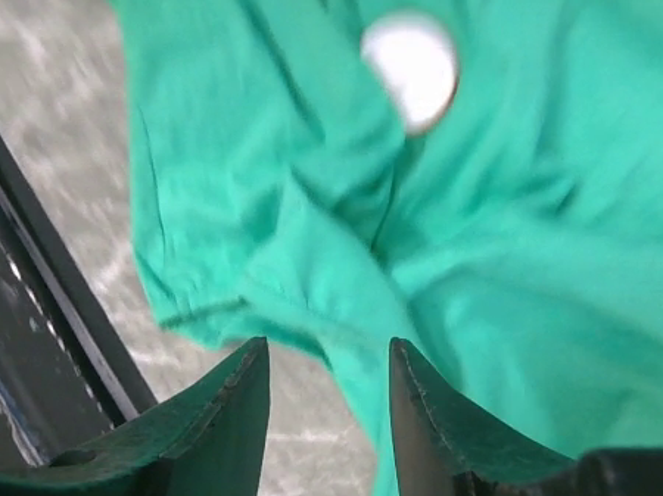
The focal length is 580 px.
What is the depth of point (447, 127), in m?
0.232
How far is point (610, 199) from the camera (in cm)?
21.9
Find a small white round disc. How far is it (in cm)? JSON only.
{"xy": [410, 50], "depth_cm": 22.7}
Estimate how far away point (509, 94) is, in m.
0.213
